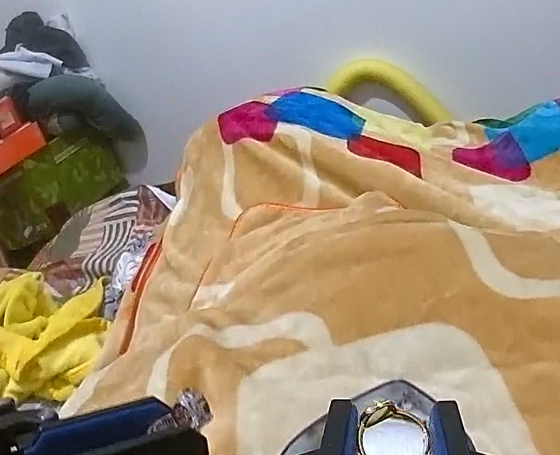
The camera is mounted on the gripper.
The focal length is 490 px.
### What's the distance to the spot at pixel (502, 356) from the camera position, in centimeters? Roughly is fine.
27 centimeters

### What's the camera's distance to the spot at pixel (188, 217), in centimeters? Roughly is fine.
70 centimeters

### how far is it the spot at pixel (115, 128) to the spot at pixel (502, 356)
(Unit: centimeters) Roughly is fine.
174 centimeters

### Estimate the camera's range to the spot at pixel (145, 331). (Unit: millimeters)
582 millimeters

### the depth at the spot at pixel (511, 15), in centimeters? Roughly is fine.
119 centimeters

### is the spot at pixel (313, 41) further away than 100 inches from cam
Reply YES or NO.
NO

